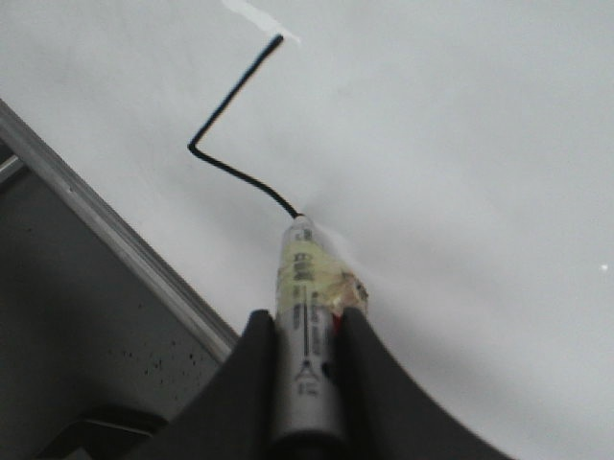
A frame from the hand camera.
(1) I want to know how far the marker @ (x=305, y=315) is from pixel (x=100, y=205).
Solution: 195 millimetres.
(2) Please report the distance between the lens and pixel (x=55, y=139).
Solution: 269 millimetres.
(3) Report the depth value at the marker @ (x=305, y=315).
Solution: 109 millimetres.
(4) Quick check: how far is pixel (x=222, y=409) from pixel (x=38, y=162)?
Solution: 259 millimetres.
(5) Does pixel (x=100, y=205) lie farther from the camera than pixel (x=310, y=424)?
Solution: Yes.
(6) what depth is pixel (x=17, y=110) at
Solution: 279 millimetres.
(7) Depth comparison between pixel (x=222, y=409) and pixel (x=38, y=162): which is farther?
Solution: Pixel (x=38, y=162).
